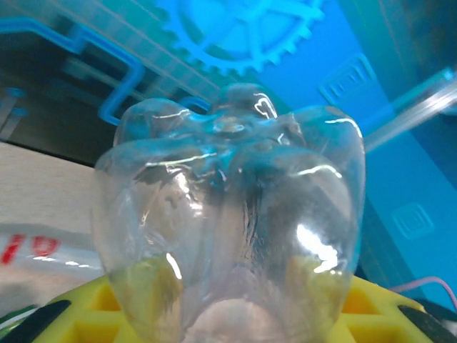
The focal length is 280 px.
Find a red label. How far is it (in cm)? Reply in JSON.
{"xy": [45, 246], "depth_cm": 43.4}
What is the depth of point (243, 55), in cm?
51.8
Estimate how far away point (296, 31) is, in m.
0.51
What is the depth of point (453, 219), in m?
0.68
